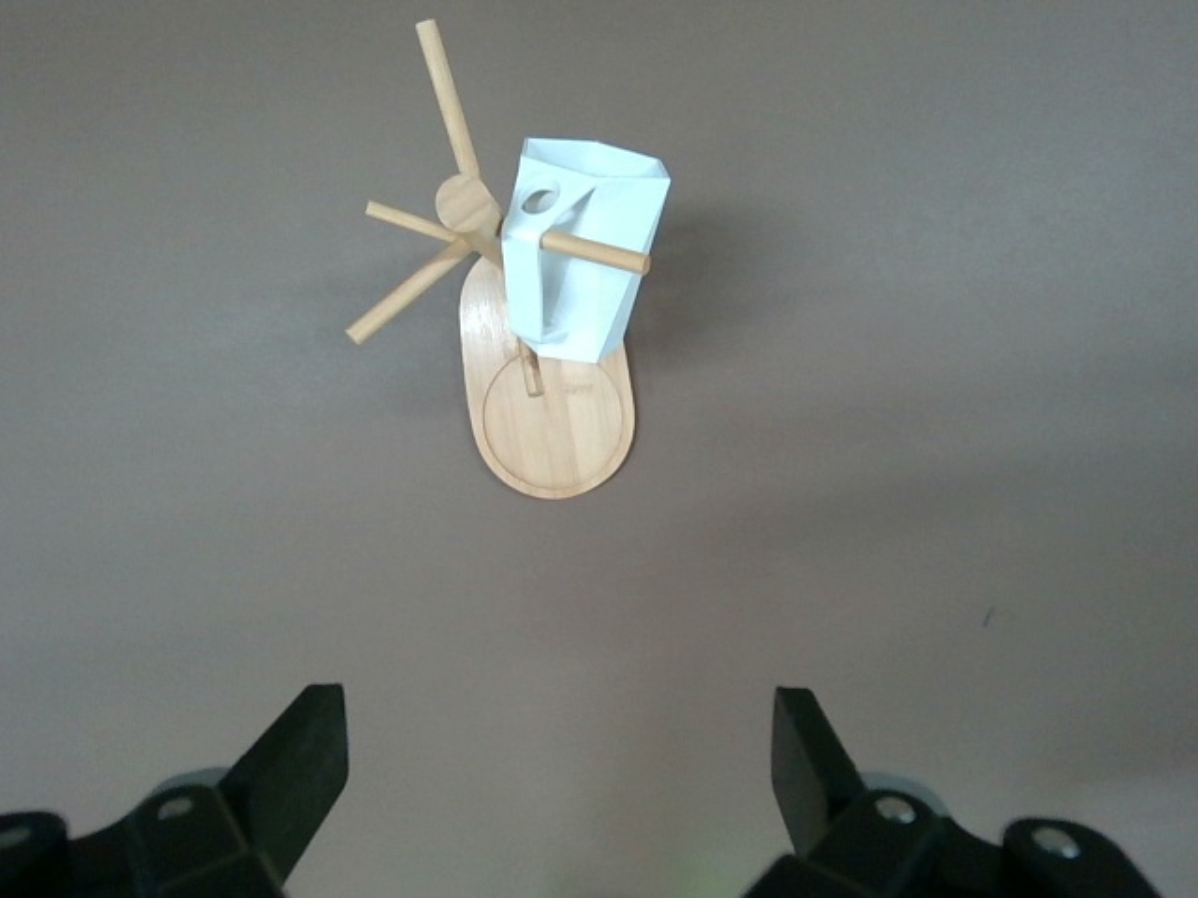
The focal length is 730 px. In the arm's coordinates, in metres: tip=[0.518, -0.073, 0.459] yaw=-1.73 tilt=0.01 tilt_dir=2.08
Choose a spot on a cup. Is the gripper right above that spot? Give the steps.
Cup: pixel (584, 281)
Spot straight below the gripper: (599, 478)
Error right in the image ≈ -0.001 m
Error up in the image ≈ 0.132 m
Image right, in the arm's axes = (cos(yaw), sin(yaw)) = (cos(-1.73), sin(-1.73)) = (-0.159, -0.987)
Image up, in the arm's axes = (-sin(yaw), cos(yaw)) = (0.987, -0.159)
Move = error right × image right + error up × image up = -0.001 × (-0.159, -0.987) + 0.132 × (0.987, -0.159) = (0.130, -0.020) m
Goal = tip + move = (0.518, -0.073) + (0.130, -0.020) = (0.648, -0.093) m
Distance to move = √(0.130² + (-0.020)²) = 0.132 m
Lined up (within 0.02 m)? 0.132 ≥ 0.02, so no
